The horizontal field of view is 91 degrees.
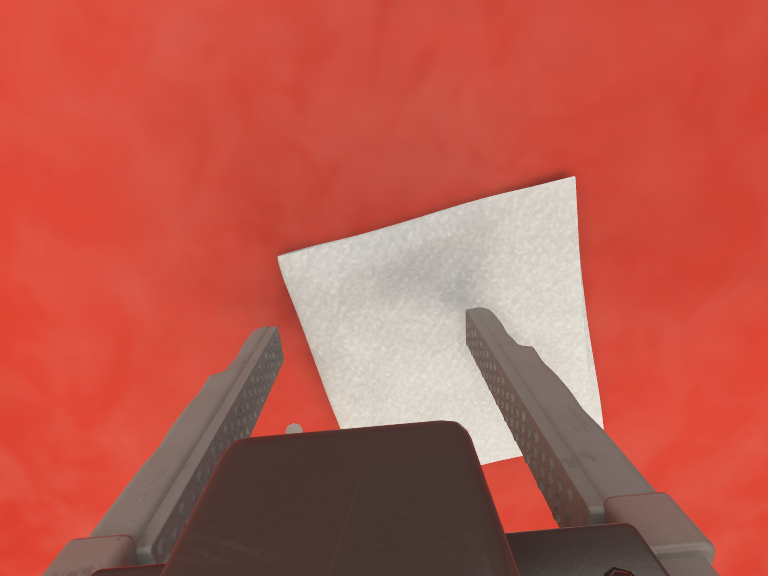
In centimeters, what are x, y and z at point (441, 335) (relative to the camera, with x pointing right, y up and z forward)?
(2.9, -2.4, 19.4)

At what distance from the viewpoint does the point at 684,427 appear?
8.67 inches

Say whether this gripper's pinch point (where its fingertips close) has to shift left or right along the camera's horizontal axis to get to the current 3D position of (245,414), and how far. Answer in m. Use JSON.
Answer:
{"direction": "left", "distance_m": 0.039}

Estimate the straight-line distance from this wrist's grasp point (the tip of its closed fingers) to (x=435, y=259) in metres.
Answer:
0.046

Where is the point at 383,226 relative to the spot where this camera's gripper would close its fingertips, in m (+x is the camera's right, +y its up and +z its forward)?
(0.004, 0.049, 0.010)

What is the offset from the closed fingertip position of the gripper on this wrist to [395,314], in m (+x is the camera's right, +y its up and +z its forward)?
(0.010, 0.007, 0.022)

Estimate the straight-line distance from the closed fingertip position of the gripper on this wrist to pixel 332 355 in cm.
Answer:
3.5

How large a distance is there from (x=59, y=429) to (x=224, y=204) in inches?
6.33

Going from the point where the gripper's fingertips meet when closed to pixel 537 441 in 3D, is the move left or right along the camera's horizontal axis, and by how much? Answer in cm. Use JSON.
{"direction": "right", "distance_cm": 4.2}

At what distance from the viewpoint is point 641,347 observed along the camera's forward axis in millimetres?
202

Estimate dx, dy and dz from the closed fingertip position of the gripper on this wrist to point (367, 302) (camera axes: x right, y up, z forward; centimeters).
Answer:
(-0.3, 1.3, 1.8)

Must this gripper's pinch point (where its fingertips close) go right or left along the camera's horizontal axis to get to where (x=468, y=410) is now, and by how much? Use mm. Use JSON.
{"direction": "right", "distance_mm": 51}

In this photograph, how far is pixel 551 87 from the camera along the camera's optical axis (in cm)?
16.0

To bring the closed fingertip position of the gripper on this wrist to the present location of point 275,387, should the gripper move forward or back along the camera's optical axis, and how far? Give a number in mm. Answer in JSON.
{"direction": "forward", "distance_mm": 36}

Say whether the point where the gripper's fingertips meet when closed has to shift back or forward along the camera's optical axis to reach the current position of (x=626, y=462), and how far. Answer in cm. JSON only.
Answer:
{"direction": "back", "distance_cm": 8.8}

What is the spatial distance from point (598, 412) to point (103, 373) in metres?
0.268

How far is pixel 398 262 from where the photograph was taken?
0.580 feet

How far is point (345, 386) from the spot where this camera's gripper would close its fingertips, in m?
0.046

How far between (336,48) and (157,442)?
0.221m

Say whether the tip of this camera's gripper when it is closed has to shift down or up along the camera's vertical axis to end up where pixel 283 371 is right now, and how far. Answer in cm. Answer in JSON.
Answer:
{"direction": "down", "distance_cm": 2.4}
